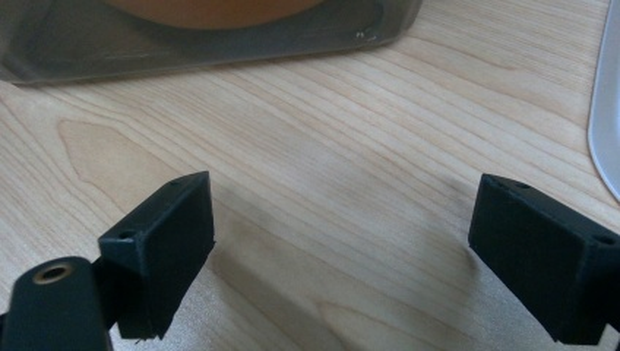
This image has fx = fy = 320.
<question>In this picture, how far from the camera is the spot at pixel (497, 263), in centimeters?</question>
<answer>Close to 7.9 cm.</answer>
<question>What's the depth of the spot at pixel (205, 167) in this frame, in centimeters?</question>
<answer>The depth is 11.9 cm.</answer>
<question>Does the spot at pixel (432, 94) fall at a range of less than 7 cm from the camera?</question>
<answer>no</answer>
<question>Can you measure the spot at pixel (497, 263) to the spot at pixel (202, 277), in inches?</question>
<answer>The distance is about 3.3 in.</answer>
